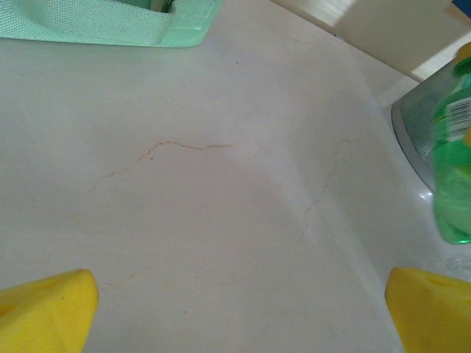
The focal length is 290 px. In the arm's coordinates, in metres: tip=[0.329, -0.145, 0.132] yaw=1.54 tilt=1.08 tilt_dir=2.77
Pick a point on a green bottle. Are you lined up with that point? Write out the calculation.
Green bottle: at (455, 165)
Where the gripper would land if lowered vertically: (142, 312)
Offset right in the picture ≈ 0.217 m
Offset up in the picture ≈ 0.115 m
Picture right, in the arm's axes = (cos(yaw), sin(yaw)) = (cos(1.54), sin(1.54)) = (0.031, 1.000)
Picture up, in the arm's axes = (-sin(yaw), cos(yaw)) = (-1.000, 0.031)
Move = offset right · picture right + offset up · picture up = 0.217 · (0.031, 1.000) + 0.115 · (-1.000, 0.031) = (-0.108, 0.221) m
Target = tip + move = (0.329, -0.145) + (-0.108, 0.221) = (0.221, 0.076) m
Length of the move = √((-0.108)² + 0.221²) = 0.246 m
Lined up (within 0.02 m)? 0.246 ≥ 0.02, so no
